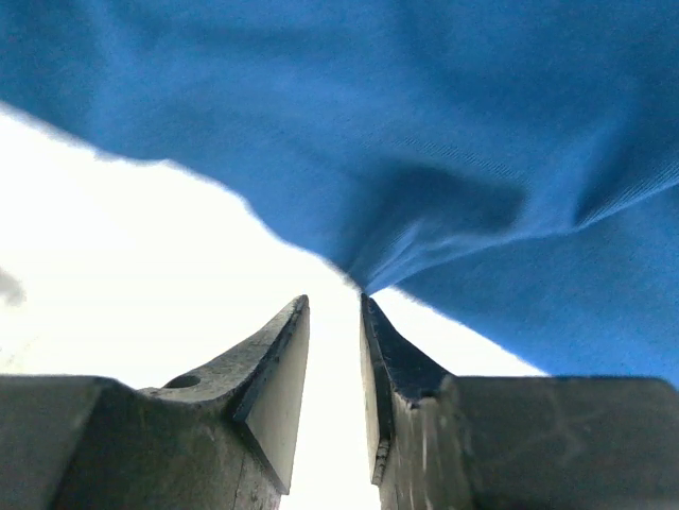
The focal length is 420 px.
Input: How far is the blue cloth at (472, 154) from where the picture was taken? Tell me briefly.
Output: Around 0.121 meters.
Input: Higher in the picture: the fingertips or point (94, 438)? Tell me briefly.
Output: The fingertips are higher in the picture.
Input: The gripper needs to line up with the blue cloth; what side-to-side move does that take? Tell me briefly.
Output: 0.041 meters right, approximately.
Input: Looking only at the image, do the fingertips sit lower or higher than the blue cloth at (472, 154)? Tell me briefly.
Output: In the image, the fingertips appear lower than the blue cloth at (472, 154).
